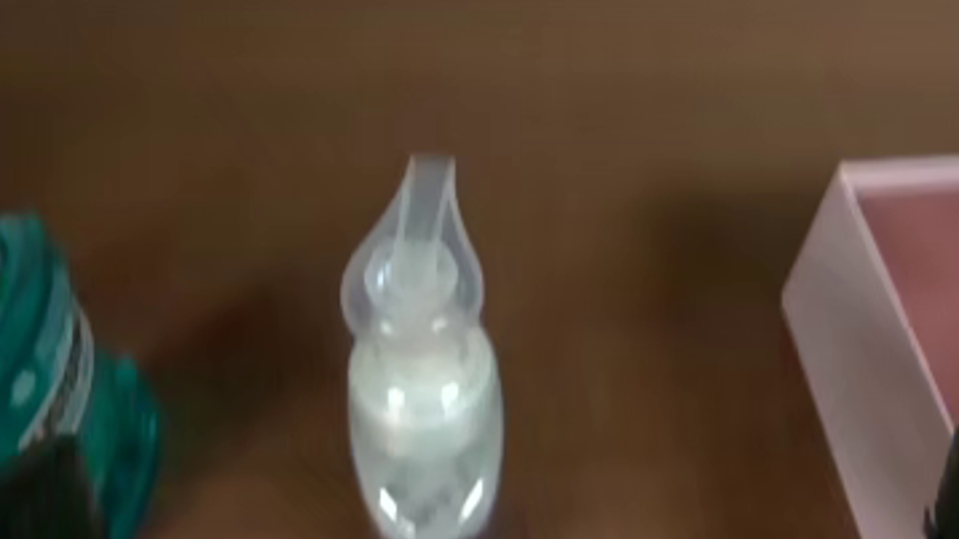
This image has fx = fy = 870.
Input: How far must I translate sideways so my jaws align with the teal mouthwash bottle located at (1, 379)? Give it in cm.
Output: Left by 14.7 cm
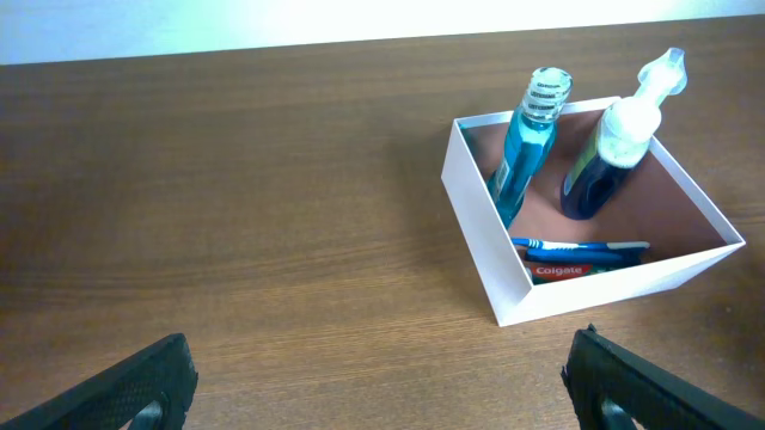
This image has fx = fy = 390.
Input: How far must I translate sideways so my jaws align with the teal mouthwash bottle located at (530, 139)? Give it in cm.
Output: Right by 12.2 cm
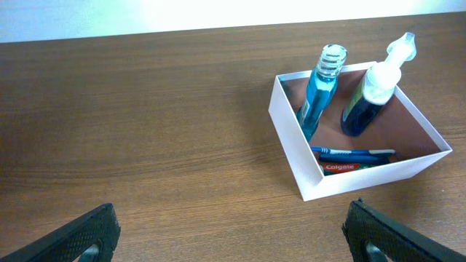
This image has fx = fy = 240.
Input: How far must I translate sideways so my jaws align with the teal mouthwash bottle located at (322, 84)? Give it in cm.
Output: Right by 12.4 cm
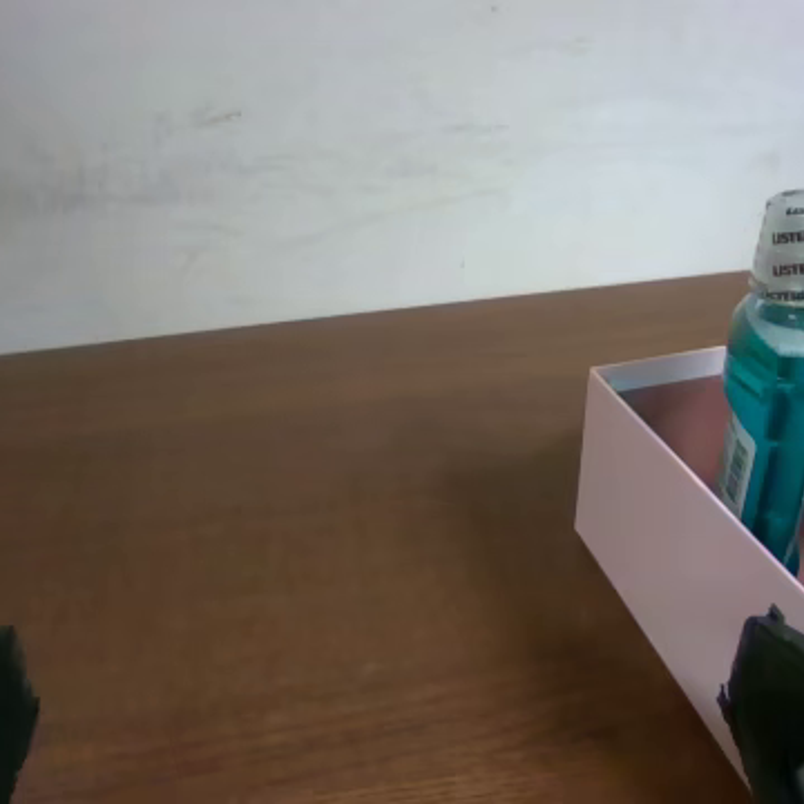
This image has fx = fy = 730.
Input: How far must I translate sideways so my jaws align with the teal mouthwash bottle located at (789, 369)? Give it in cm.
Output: Right by 13.5 cm
